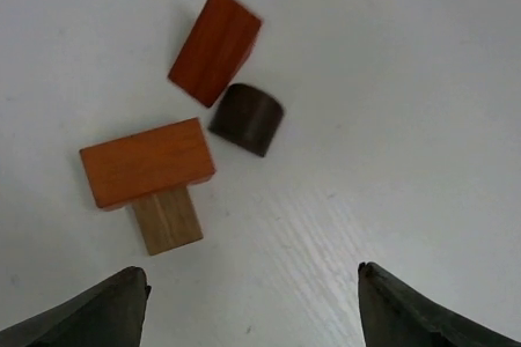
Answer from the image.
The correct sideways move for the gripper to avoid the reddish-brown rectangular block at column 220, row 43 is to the right.
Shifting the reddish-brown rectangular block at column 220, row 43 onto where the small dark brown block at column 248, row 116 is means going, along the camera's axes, 1.4 centimetres to the right, 3.5 centimetres down and 1.0 centimetres forward.
